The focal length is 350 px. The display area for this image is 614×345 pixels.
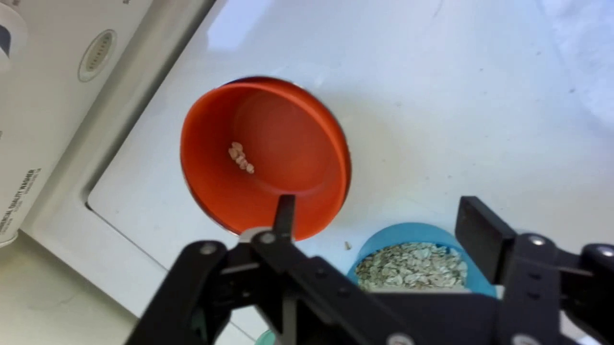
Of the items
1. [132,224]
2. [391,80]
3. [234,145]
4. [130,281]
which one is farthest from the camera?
[130,281]

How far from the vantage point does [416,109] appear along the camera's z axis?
0.875 feet

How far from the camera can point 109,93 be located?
30.3 centimetres

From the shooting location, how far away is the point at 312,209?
0.281 meters

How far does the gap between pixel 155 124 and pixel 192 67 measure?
0.215 feet

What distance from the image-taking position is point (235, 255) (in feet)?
0.386

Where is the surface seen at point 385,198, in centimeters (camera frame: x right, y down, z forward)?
(6.5, 2.1, 29.7)

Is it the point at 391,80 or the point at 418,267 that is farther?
the point at 418,267

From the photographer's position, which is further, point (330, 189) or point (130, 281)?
point (130, 281)

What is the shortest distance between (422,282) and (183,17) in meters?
0.297

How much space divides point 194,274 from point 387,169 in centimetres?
21.4

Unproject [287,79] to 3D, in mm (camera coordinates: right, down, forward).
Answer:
(-17, -75, 276)

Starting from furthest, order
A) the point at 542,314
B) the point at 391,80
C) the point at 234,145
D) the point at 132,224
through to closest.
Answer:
the point at 132,224
the point at 234,145
the point at 391,80
the point at 542,314

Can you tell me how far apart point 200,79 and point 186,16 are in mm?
47

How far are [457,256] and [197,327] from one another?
25.9 cm

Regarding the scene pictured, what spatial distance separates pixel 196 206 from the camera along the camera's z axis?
0.339 m

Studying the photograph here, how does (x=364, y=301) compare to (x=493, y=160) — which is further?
(x=493, y=160)

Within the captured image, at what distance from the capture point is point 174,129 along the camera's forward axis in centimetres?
31.3

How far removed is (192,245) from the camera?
0.112 meters

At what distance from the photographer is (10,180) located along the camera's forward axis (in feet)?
0.977

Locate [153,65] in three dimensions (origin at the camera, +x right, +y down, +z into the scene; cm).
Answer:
(-12.8, -8.9, 29.0)

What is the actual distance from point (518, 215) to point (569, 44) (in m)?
0.131

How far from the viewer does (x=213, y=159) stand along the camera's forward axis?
0.284 m
